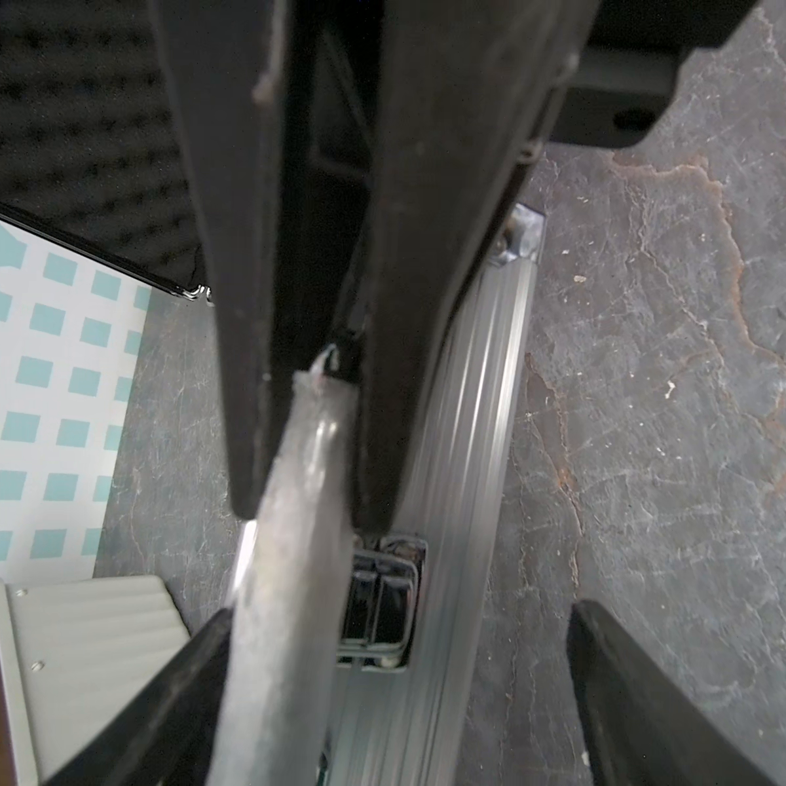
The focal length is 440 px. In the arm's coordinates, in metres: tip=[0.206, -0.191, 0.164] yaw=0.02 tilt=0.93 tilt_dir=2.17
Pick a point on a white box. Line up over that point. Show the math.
White box: at (82, 627)
Spot straight below the gripper: (591, 562)
Error right in the image ≈ -0.344 m
Error up in the image ≈ -0.055 m
Image right, in the arm's axes = (cos(yaw), sin(yaw)) = (cos(0.02), sin(0.02)) = (1.000, 0.020)
Image up, in the arm's axes = (-sin(yaw), cos(yaw)) = (-0.020, 1.000)
Move = error right × image right + error up × image up = -0.344 × (1.000, 0.020) + (-0.055) × (-0.020, 1.000) = (-0.343, -0.062) m
Target = tip + move = (0.206, -0.191) + (-0.343, -0.062) = (-0.137, -0.253) m
Length of the move = √((-0.343)² + (-0.062)²) = 0.349 m
Lined up before the move (within 0.02 m)? 0.349 ≥ 0.02, so no
